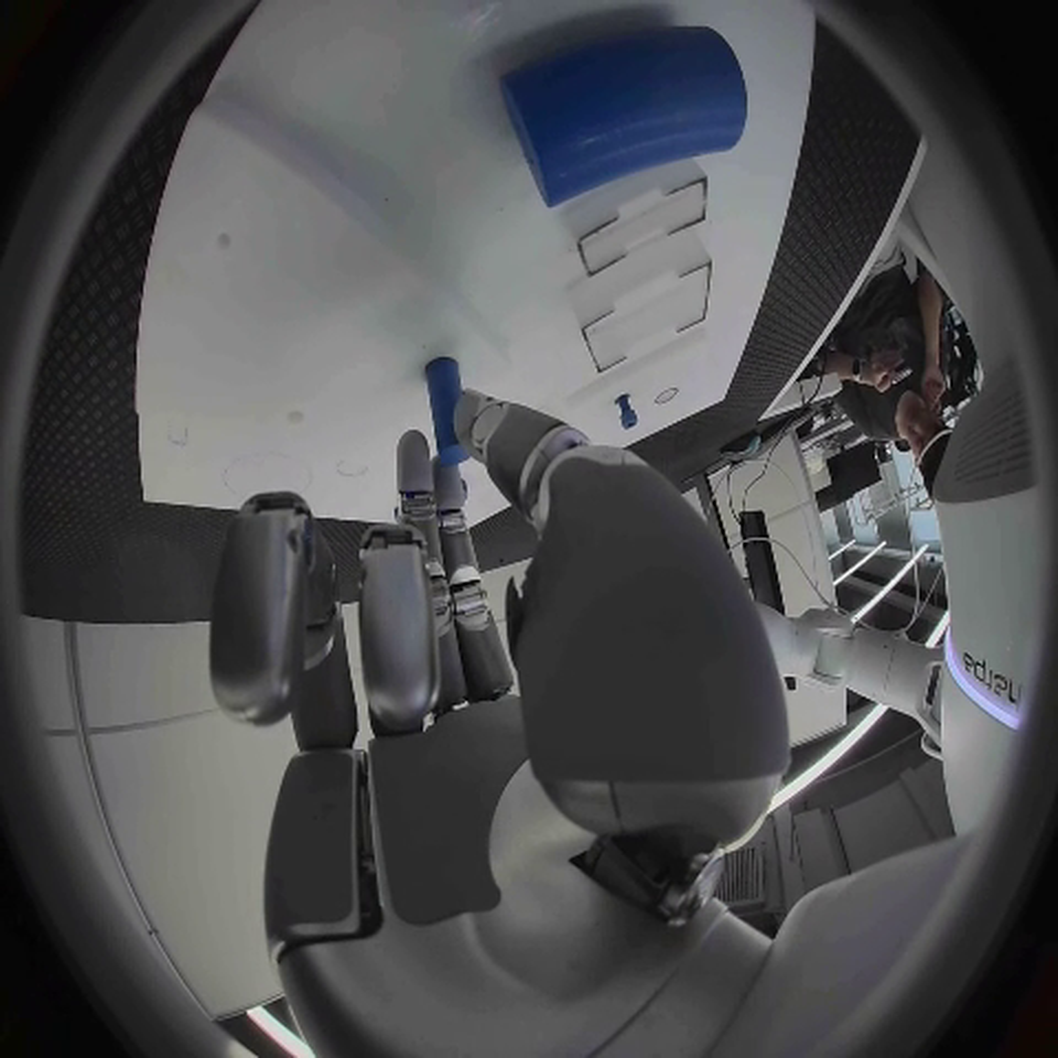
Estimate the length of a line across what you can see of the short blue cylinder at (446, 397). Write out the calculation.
True size ≈ 4.6 cm
Edges: (440, 358), (456, 462)
Apparent size = sqrt((456 - 440)^2 + (462 - 358)^2) = 105 px
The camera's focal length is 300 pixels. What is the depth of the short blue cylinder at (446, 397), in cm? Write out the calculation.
Distance = focal length * true size / apparent size = 300 * 4.6 / 105 = 13.1 cm
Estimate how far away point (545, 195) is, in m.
0.062
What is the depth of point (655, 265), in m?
0.103
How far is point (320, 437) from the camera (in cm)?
15.4
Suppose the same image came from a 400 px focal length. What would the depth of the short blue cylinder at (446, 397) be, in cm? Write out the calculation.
Distance = focal length * true size / apparent size = 400 * 4.6 / 105 = 17.5 cm
